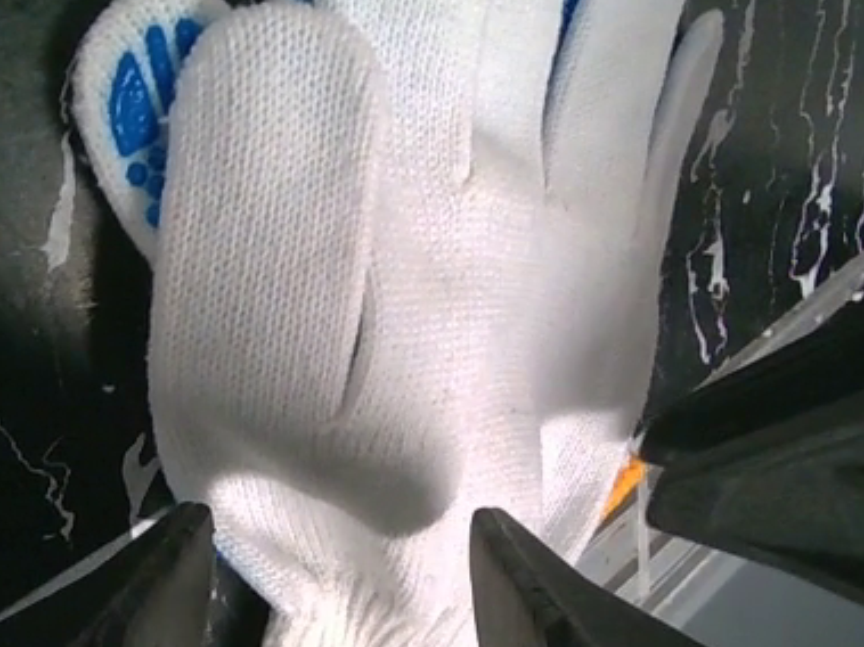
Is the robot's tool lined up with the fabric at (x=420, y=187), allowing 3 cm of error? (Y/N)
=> N
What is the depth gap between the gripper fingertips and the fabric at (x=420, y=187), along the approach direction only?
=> The fabric at (x=420, y=187) is 3.9 cm ahead.
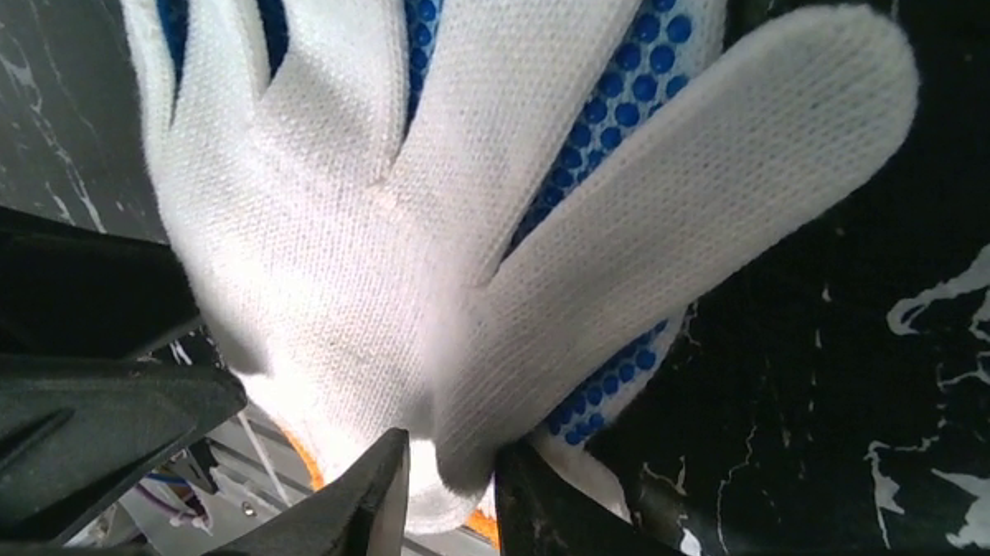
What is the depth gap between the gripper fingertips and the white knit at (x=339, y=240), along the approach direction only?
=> The white knit at (x=339, y=240) is 1.6 cm ahead.
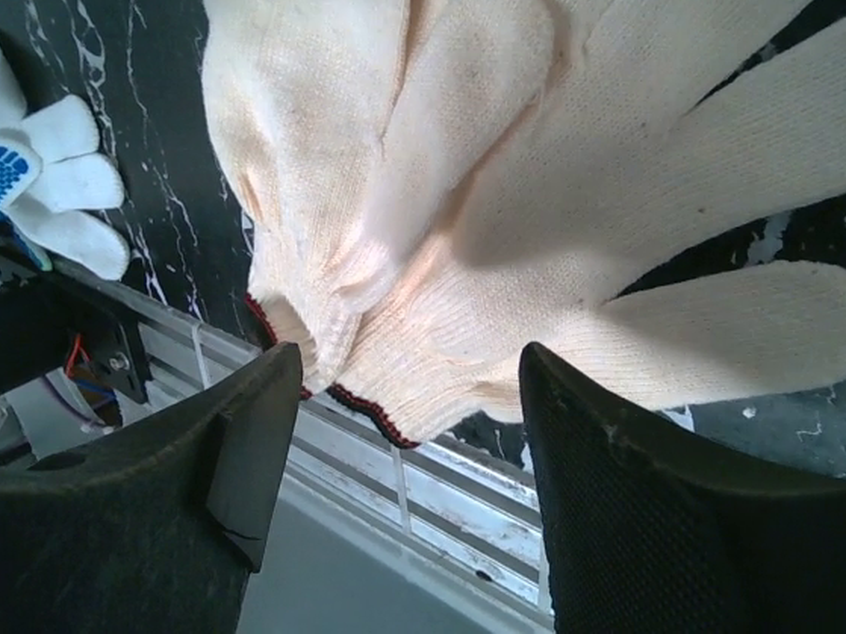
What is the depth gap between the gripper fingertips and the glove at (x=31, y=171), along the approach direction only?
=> The glove at (x=31, y=171) is 19.0 cm ahead.
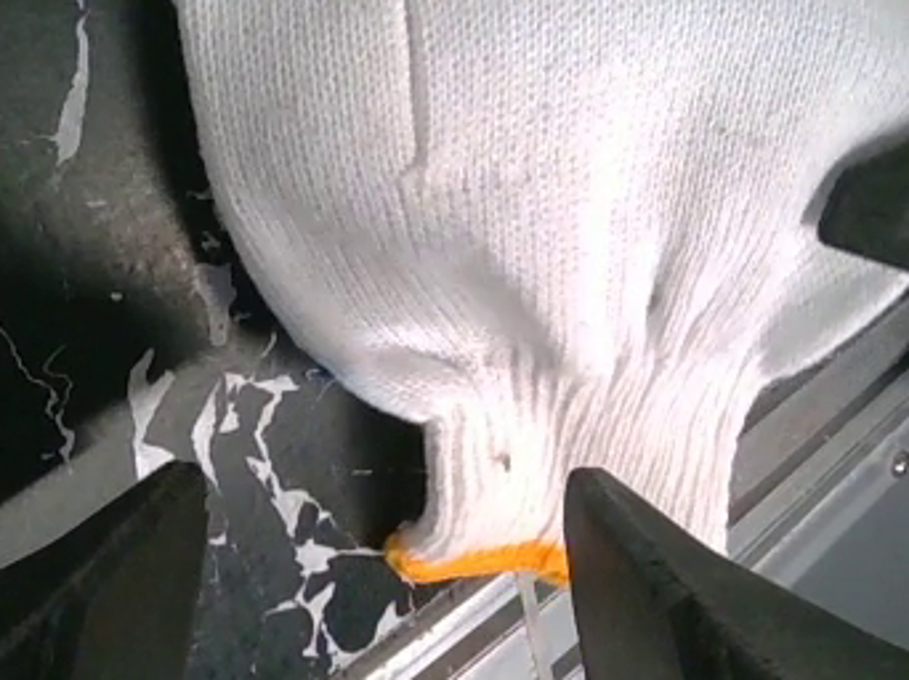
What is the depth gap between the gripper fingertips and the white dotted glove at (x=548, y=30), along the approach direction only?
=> The white dotted glove is 4.5 cm ahead.
